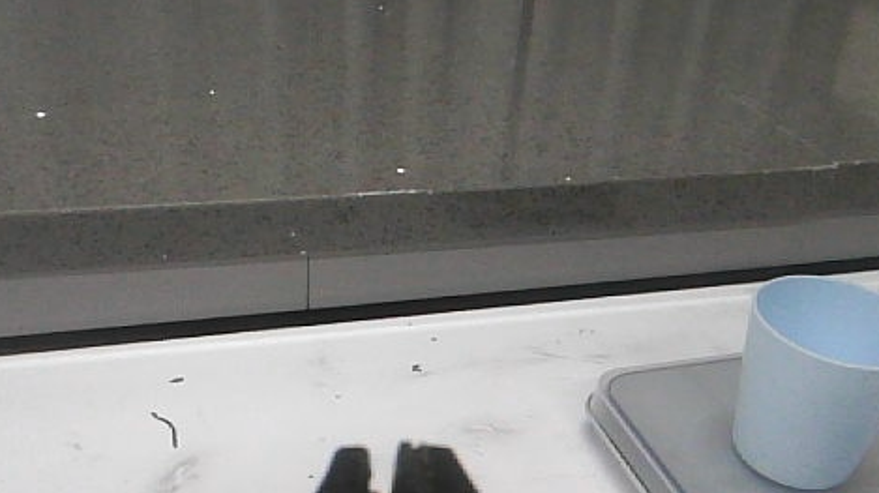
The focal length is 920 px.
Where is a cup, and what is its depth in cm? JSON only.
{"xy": [806, 424], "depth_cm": 41.6}
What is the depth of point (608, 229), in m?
0.625
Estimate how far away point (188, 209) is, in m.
0.545
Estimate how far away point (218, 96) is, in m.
0.702
